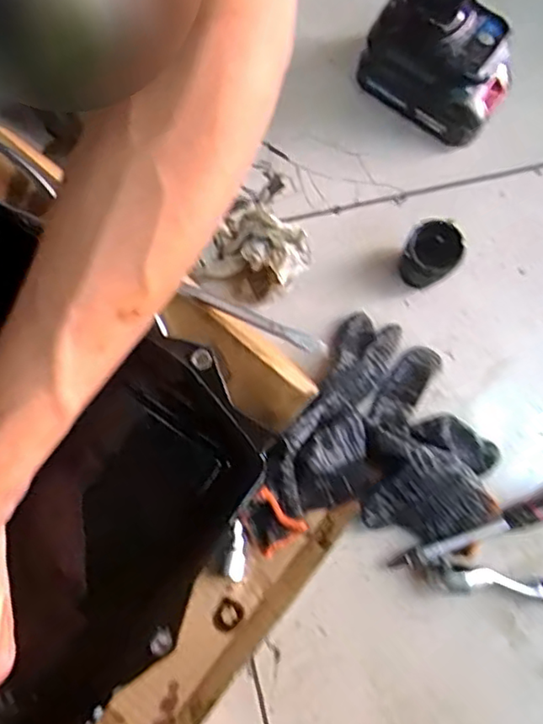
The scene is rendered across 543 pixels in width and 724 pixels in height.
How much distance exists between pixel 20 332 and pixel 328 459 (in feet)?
0.695

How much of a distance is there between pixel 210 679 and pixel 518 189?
40.4 centimetres

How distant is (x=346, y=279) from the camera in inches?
17.74

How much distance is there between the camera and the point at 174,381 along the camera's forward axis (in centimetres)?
39.2

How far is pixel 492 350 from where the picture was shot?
43.9 centimetres

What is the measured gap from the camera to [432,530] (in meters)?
0.407

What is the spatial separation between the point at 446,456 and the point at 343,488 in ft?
0.234

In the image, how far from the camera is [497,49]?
1.355 ft

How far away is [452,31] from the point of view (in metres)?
0.410

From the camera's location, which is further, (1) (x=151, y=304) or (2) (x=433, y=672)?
(2) (x=433, y=672)

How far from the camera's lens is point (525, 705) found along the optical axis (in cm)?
39.9

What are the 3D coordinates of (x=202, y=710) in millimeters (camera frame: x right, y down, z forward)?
(-42, 213, 388)

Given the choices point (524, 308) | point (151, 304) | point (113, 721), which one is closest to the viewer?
point (151, 304)

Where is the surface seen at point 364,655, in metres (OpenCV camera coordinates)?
(0.061, 0.191, 0.408)

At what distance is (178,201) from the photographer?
0.243 m

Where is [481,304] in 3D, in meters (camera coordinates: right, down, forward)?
(0.156, -0.043, 0.444)

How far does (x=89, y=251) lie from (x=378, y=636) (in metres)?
0.313

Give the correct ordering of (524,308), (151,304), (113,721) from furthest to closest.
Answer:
(524,308) → (113,721) → (151,304)

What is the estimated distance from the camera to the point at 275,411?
1.314 feet

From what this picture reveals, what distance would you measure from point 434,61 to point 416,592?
1.203ft

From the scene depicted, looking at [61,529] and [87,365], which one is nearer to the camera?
[87,365]

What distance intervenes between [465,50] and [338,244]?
160mm

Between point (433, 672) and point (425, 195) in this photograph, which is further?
point (425, 195)
